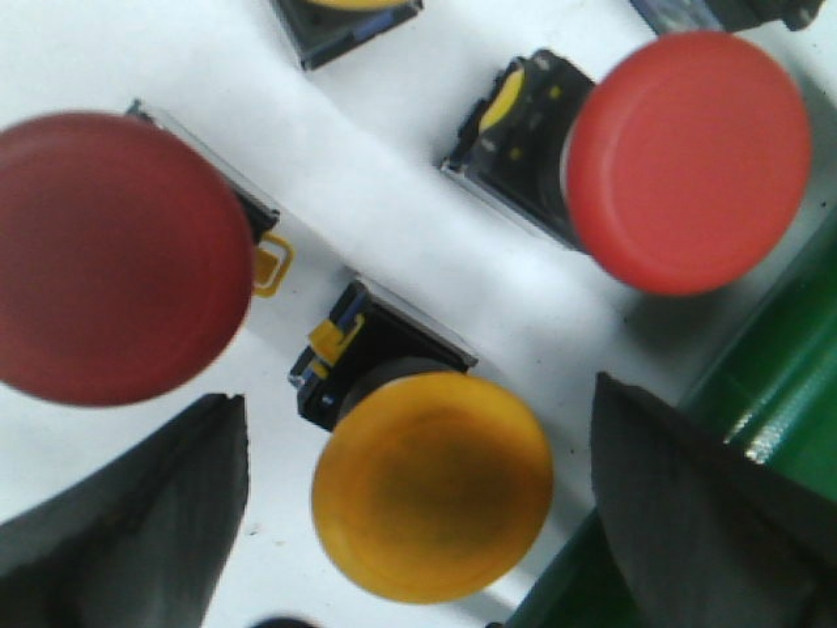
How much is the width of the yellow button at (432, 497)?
About 0.037 m, judging by the image.

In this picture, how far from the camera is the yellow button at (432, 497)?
That's 0.097 m.

